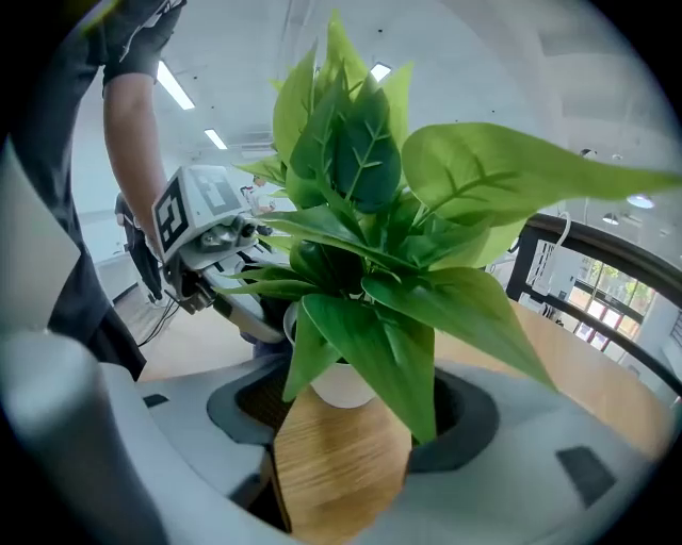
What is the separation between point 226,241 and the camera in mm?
137

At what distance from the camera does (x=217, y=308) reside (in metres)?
0.130

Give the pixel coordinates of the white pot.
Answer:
(341, 382)

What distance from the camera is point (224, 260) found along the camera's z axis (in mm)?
136

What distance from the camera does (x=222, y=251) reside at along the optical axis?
13.7cm

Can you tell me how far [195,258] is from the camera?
0.114 m

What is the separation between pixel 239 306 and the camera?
125mm

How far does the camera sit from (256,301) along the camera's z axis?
13.8 centimetres
